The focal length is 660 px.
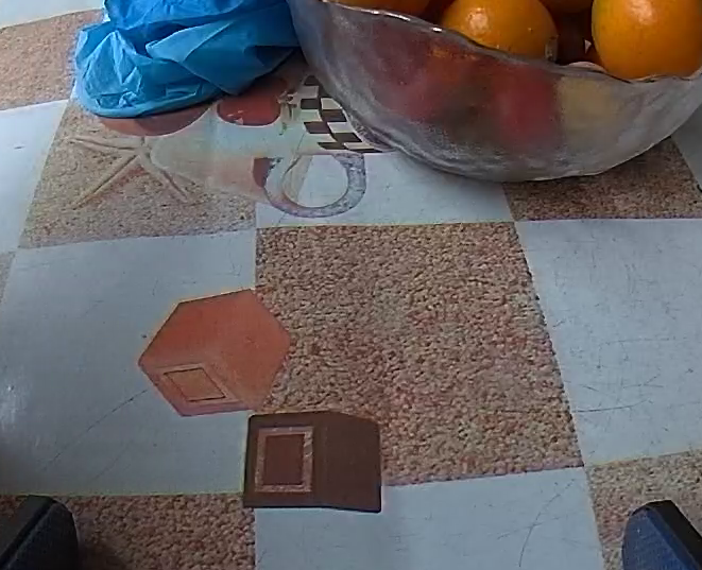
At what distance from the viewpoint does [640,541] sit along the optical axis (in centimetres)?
9.8

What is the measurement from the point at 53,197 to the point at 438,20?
11.6 centimetres

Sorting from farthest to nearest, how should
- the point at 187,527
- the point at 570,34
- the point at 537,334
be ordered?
1. the point at 570,34
2. the point at 537,334
3. the point at 187,527

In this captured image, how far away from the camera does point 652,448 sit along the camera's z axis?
0.396 feet

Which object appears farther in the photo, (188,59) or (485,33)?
(188,59)

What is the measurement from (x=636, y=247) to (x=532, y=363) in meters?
0.048

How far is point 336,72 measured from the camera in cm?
15.2

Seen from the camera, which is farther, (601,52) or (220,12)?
(220,12)

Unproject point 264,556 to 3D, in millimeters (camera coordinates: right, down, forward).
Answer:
(-15, 48, 108)

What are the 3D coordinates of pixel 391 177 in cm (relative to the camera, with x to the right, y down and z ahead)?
(1.1, -2.8, 17.0)

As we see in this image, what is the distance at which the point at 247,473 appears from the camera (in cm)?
11.8

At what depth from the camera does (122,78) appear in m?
0.183

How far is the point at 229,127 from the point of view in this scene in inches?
7.21

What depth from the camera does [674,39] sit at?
13.9cm

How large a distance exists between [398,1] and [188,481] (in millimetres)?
123

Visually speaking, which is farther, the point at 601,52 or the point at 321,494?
the point at 601,52

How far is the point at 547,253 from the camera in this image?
0.503 feet

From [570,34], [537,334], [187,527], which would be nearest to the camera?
[187,527]

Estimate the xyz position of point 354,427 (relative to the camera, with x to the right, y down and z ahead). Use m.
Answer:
(0.001, 0.028, 0.125)

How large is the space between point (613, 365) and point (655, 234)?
0.046 m

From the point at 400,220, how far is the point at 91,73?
0.113 metres

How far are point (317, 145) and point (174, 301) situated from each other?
61mm

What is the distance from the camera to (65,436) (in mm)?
122
